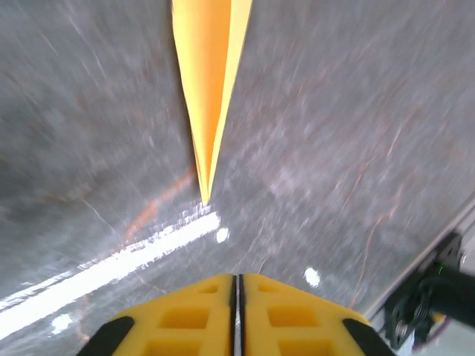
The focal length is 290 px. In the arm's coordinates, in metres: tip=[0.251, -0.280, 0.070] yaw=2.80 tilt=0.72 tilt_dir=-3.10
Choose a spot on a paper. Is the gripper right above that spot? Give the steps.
Paper: pixel (208, 26)
Going straight down, the gripper lands at: (155, 229)
Gap right in the image ~ 0.034 m
Gap up in the image ~ 0.097 m
Image right, in the arm's axes = (cos(yaw), sin(yaw)) = (cos(2.80), sin(2.80)) = (-0.942, 0.335)
Image up, in the arm's axes = (-sin(yaw), cos(yaw)) = (-0.335, -0.942)
Move = gap right * image right + gap up * image up = 0.034 * (-0.942, 0.335) + 0.097 * (-0.335, -0.942) = (-0.065, -0.080) m
Goal = tip + move = (0.251, -0.280) + (-0.065, -0.080) = (0.186, -0.360) m
Length of the move = sqrt((-0.065)**2 + (-0.080)**2) = 0.103 m
Lined up (within 0.02 m)? 0.103 >= 0.02, so no
